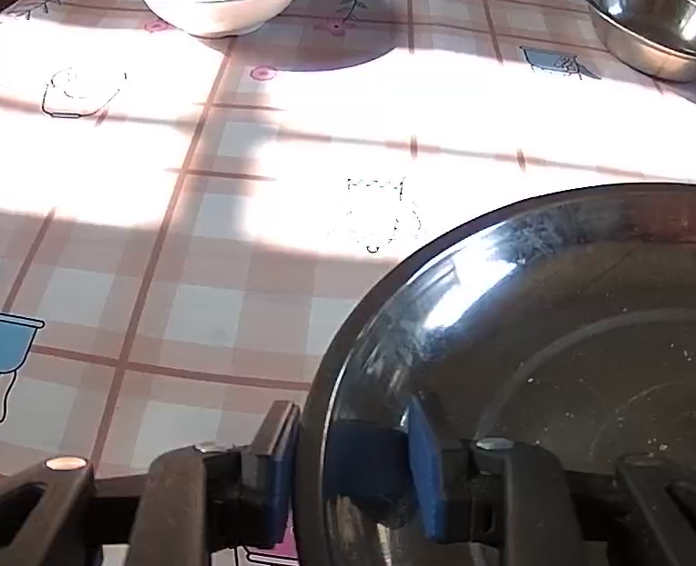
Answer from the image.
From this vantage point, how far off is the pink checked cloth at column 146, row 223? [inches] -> 14.1
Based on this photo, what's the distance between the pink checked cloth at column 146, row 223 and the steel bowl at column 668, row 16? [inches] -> 19.2
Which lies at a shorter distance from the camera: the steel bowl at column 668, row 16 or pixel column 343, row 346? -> pixel column 343, row 346
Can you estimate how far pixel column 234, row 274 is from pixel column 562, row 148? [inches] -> 9.1
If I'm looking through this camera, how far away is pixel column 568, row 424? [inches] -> 7.1
